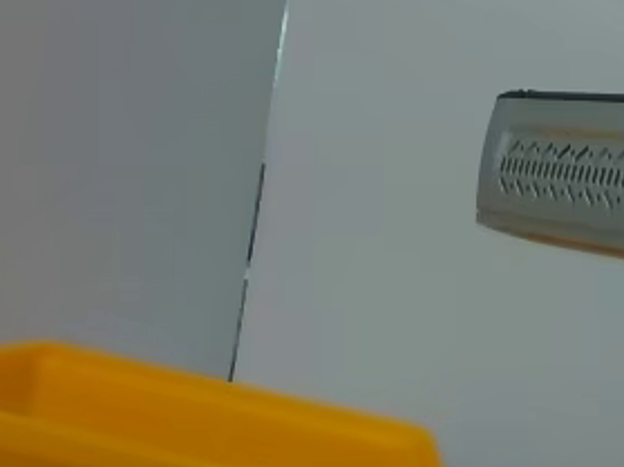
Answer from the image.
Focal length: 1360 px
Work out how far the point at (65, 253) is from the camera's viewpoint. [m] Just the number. 0.749
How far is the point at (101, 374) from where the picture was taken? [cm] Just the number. 57.6
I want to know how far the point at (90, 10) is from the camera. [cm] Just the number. 73.2
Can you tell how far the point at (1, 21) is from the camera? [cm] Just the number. 66.8
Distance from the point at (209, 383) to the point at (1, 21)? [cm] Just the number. 22.5
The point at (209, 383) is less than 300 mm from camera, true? no
